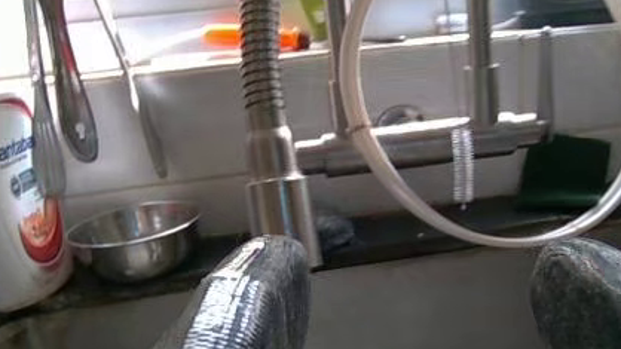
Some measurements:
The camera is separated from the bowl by 0.380 m.
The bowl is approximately 0.082 m in width.
